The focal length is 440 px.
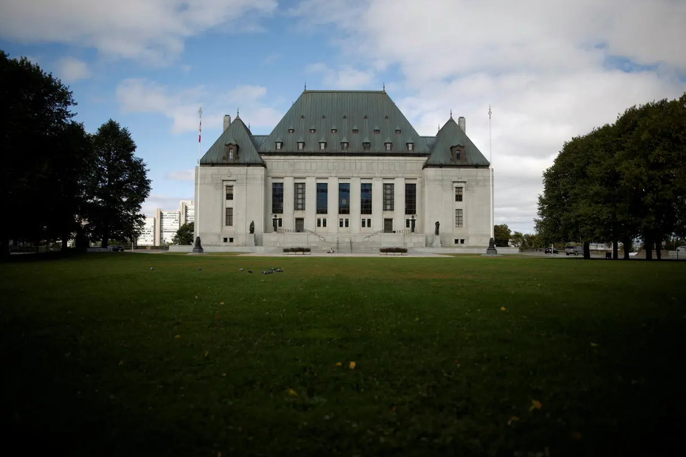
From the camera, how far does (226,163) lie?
7328cm

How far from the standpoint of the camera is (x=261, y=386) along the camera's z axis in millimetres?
6272

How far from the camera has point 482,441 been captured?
4724 millimetres

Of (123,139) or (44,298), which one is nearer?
(44,298)

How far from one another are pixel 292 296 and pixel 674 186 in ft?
107

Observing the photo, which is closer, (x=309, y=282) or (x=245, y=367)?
(x=245, y=367)

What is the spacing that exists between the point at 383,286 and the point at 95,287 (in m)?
9.56

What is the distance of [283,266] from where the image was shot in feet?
84.5

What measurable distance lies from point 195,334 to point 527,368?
6.08 meters

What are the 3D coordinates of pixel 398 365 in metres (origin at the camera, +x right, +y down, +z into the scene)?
(0.88, 2.16, 7.03)

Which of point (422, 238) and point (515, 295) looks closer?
point (515, 295)

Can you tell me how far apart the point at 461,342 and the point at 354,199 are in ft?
221

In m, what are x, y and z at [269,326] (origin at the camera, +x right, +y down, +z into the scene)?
(-1.55, 2.08, 9.42)

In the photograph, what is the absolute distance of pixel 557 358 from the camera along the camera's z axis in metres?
7.24

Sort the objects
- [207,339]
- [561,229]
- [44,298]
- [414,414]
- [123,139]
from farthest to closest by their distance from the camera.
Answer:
1. [123,139]
2. [561,229]
3. [44,298]
4. [207,339]
5. [414,414]

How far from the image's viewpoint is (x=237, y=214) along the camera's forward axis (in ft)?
240

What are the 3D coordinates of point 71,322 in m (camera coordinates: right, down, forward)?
(-5.91, 2.03, 9.69)

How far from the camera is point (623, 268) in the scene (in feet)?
82.0

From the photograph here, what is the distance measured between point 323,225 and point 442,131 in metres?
26.3

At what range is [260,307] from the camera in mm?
11333

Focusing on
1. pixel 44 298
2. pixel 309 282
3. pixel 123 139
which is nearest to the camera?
pixel 44 298

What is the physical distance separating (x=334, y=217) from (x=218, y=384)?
228 ft

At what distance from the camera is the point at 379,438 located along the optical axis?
15.9 feet
